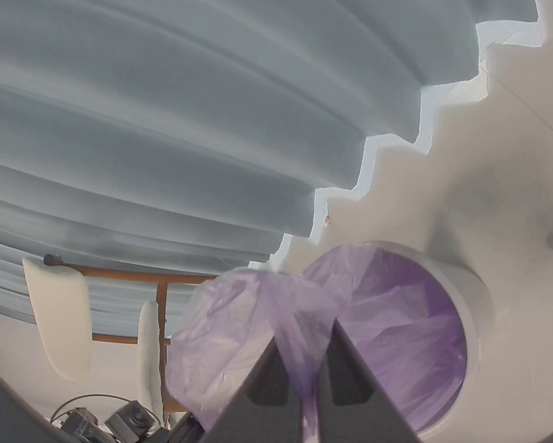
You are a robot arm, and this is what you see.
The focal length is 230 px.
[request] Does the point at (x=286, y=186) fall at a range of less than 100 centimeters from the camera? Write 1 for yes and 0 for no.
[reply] 1
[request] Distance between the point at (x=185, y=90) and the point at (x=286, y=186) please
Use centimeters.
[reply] 36.3 centimeters
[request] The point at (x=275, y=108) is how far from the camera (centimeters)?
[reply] 40.6 centimeters
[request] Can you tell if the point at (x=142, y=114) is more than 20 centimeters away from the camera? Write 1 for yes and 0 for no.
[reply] 1
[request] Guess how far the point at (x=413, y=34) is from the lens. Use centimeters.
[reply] 25.8 centimeters
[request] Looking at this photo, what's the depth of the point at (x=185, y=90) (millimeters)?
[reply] 331 millimeters
